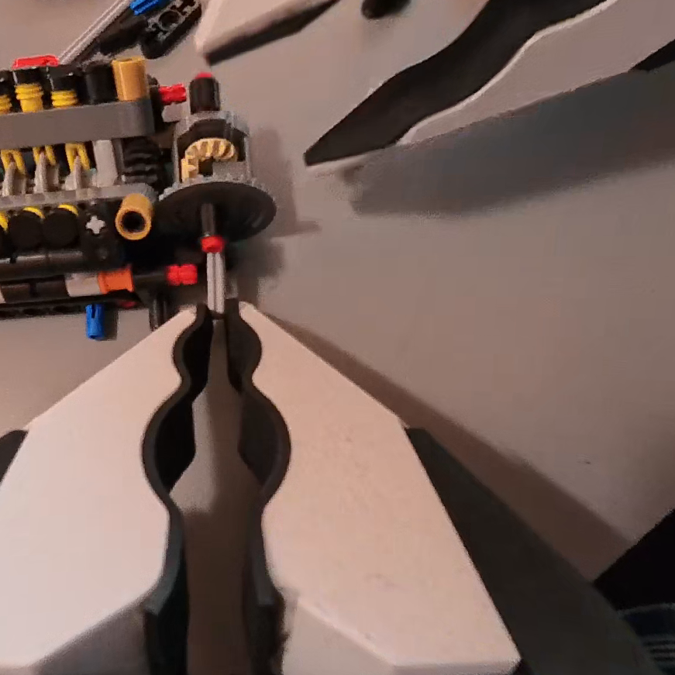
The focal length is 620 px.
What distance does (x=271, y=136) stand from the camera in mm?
175

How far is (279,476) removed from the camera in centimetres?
8.7

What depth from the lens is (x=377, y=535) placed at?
7.8 cm

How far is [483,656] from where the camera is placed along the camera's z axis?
0.066m

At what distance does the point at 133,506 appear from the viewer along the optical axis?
0.251 feet

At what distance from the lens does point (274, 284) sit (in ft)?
0.528

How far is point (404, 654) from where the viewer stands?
6.5 cm

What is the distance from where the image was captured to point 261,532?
0.076 m

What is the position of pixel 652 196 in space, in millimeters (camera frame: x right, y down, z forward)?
(74, -34, 177)

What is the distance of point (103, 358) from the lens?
15.0 cm
